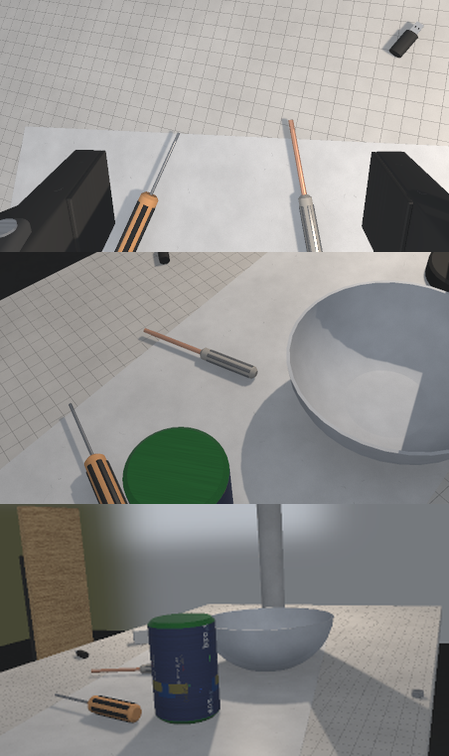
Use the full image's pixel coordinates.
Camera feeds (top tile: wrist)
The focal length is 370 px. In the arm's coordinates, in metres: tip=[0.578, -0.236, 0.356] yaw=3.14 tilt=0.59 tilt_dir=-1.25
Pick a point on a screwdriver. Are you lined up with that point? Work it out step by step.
Screwdriver: pixel (307, 211)
Going straight down, the gripper lands at: (296, 179)
Error right in the picture ≈ 0.010 m
Error up in the picture ≈ -0.029 m
Picture right, in the arm's axes = (cos(yaw), sin(yaw)) = (cos(3.14), sin(3.14)) = (-1.000, 0.002)
Picture up, in the arm's axes = (-sin(yaw), cos(yaw)) = (-0.002, -1.000)
Move = error right × picture right + error up × picture up = 0.010 × (-1.000, 0.002) + (-0.029) × (-0.002, -1.000) = (-0.010, 0.029) m
Goal = tip + move = (0.578, -0.236) + (-0.010, 0.029) = (0.568, -0.207) m
Length of the move = √((-0.010)² + 0.029²) = 0.031 m
Lined up (within 0.02 m)? 0.031 ≥ 0.02, so no
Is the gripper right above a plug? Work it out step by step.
Plug: pixel (405, 41)
Going straight down, the gripper lands at: (296, 179)
Error right in the picture ≈ 0.111 m
Error up in the picture ≈ 0.134 m
Picture right, in the arm's axes = (cos(yaw), sin(yaw)) = (cos(3.14), sin(3.14)) = (-1.000, 0.002)
Picture up, in the arm's axes = (-sin(yaw), cos(yaw)) = (-0.002, -1.000)
Move = error right × picture right + error up × picture up = 0.111 × (-1.000, 0.002) + 0.134 × (-0.002, -1.000) = (-0.111, -0.134) m
Goal = tip + move = (0.578, -0.236) + (-0.111, -0.134) = (0.467, -0.370) m
Length of the move = √((-0.111)² + (-0.134)²) = 0.174 m
Lined up (within 0.02 m)? 0.174 ≥ 0.02, so no
